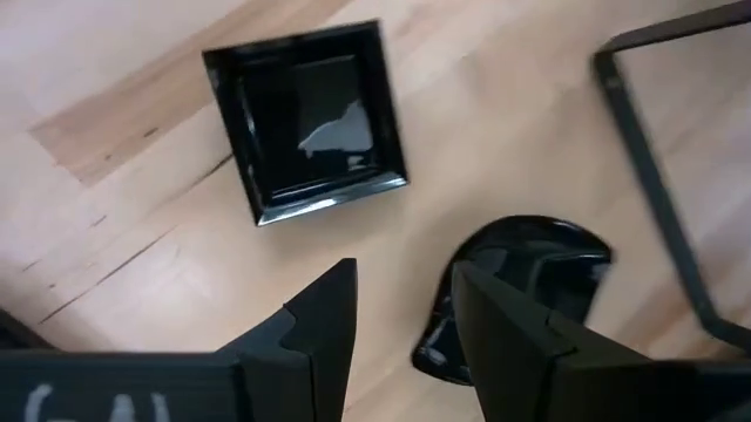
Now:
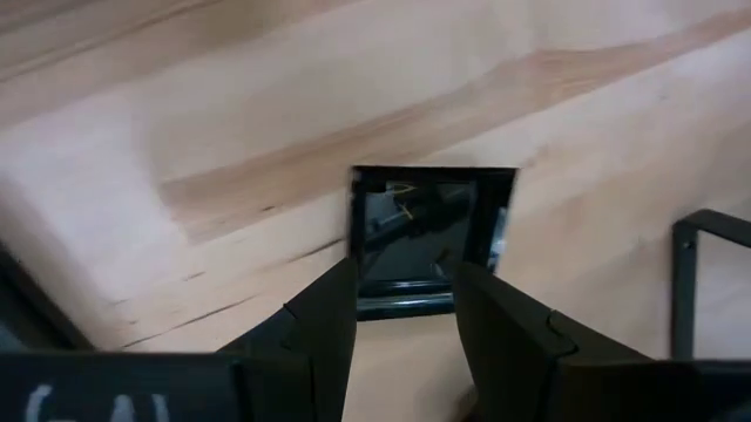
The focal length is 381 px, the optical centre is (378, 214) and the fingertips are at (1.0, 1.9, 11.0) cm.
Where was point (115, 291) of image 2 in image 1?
[21, 254]
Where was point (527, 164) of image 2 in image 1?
[404, 28]
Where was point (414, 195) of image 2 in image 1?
[291, 87]
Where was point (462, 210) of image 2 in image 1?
[349, 92]
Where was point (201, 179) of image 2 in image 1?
[73, 115]
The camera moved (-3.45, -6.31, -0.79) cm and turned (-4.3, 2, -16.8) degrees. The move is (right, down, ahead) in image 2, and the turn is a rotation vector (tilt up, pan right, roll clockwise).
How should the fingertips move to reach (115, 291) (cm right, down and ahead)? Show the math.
Same point in image 1: (21, 254)
Lens distortion: small
Corrected for the turn = (21, 254) rotated by (4.3, -2, 16.8) degrees = (1, 116)
Disparity in y = 116 - 291 = -175 px
Pixels from centre = 116 - 214 = -98 px
Depth = (focal length × move down - pixels from centre × move ahead) / disparity = (381 × (-6.31) - (-98) × (-0.79)) / (-175) = (-2404.11 - 77.42) / (-175) = -2481.53 / (-175) = 14.2 cm
Right of the camera = (x - centre x) × depth / focal length = (115 - 378) × 14.2 / 381 = -9.8 cm
Down from the camera = (y - centre y) × depth / focal length = (291 - 214) × 14.2 / 381 = 2.9 cm
Offset = (right, down, depth) - fingertips = (-9.8, 2.9, 14.2) - (1.0, 1.9, 11.0) = (-10.8, 1.0, 3.2) cm
Between the fingers? no
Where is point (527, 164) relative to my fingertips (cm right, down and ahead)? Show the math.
Same point in image 1: (404, 28)
Lens distortion: small
Corrected for the turn = (404, 28) rotated by (4.3, -2, 16.8) degrees = (450, 7)
Disparity in y = 7 - 164 = -157 px
Pixels from centre = 7 - 214 = -207 px
Depth = (focal length × move down - pixels from centre × move ahead) / disparity = (381 × (-6.31) - (-207) × (-0.79)) / (-157) = (-2404.11 - 163.53) / (-157) = -2567.64 / (-157) = 16.4 cm
Right of the camera = (x - centre x) × depth / focal length = (527 - 378) × 16.4 / 381 = 6.4 cm
Down from the camera = (y - centre y) × depth / focal length = (164 - 214) × 16.4 / 381 = -2.2 cm
Offset = (right, down, depth) - fingertips = (6.4, -2.2, 16.4) - (1.0, 1.9, 11.0) = (5.4, -4.1, 5.4) cm
Between the fingers? no
